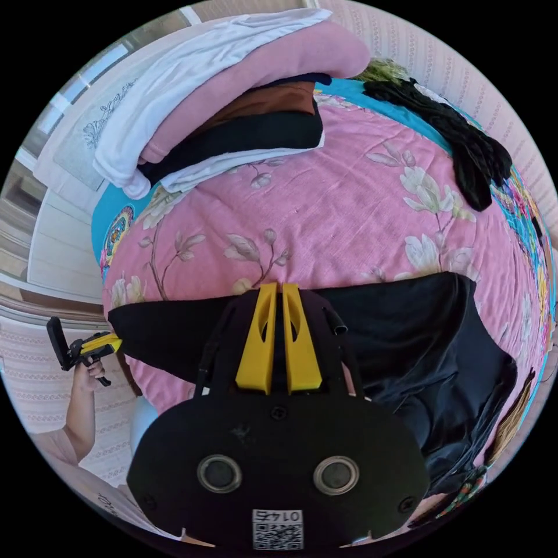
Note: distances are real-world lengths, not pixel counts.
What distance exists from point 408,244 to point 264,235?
0.17 meters

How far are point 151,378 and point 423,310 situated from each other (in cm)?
39.4

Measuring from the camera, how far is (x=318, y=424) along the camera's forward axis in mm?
40

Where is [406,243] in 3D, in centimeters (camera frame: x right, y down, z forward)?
(15.0, -5.1, 15.6)

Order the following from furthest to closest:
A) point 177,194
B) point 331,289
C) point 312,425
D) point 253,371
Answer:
1. point 177,194
2. point 331,289
3. point 253,371
4. point 312,425

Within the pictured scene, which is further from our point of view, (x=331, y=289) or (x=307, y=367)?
(x=331, y=289)

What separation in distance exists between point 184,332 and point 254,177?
0.23m

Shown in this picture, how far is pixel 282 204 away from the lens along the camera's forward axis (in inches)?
7.25

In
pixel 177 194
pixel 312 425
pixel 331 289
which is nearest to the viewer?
pixel 312 425

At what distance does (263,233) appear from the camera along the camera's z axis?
0.18 m

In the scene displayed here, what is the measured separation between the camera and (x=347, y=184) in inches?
6.99

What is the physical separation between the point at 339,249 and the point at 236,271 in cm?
11.7

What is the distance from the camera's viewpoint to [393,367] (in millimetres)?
130

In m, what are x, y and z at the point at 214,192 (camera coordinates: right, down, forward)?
(-0.101, -0.141, 0.211)

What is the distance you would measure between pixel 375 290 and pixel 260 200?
17.2 cm

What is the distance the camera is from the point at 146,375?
0.637ft

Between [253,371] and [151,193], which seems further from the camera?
[151,193]

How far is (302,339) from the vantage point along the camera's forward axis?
2.98 inches

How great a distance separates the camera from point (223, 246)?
7.41 inches

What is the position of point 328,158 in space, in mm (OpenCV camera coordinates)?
(69, -184, 188)

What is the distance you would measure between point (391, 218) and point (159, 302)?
1.063 feet

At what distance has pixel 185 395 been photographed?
0.577 feet

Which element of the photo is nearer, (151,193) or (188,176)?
(188,176)
